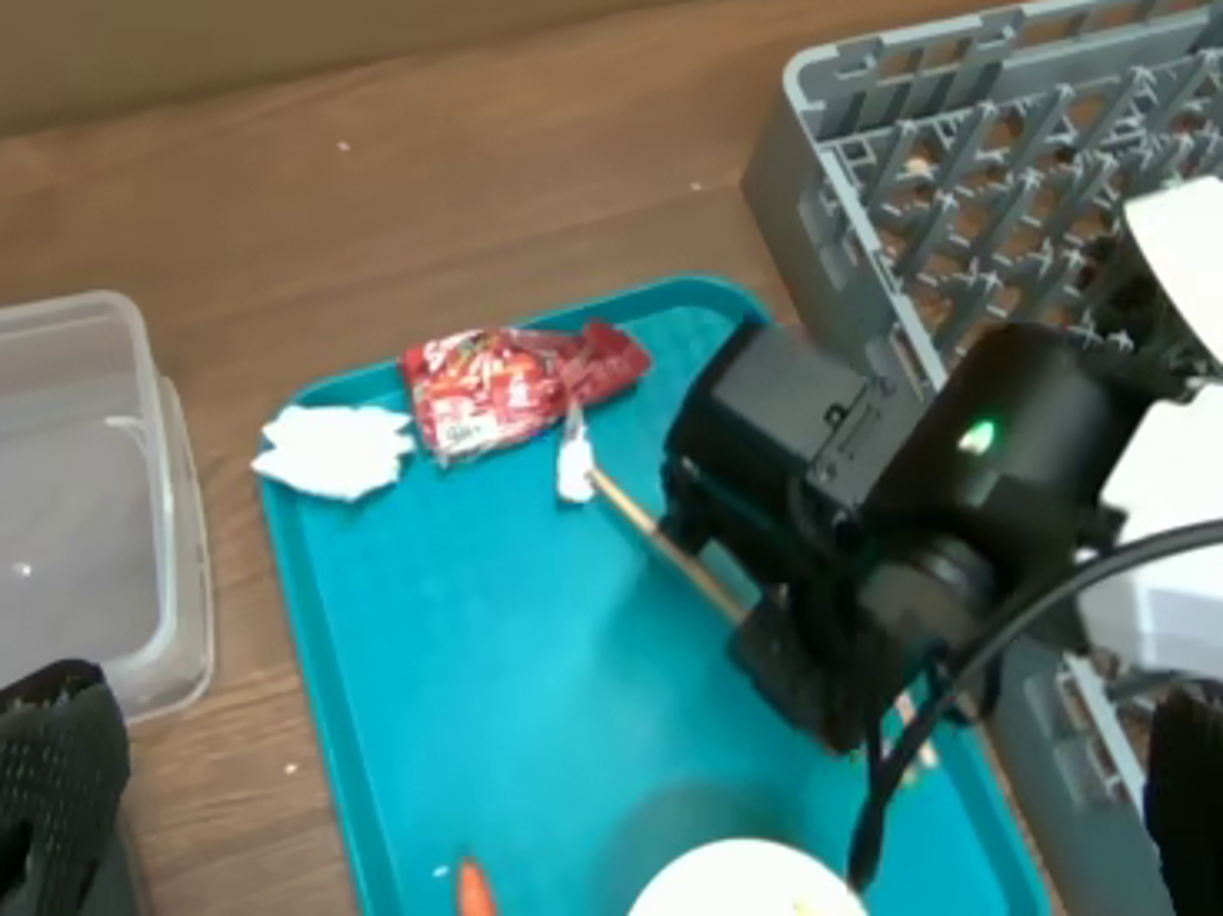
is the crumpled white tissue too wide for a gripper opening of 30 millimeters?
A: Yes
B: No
A
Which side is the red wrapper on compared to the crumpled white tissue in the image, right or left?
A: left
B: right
B
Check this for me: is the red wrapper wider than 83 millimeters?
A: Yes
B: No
B
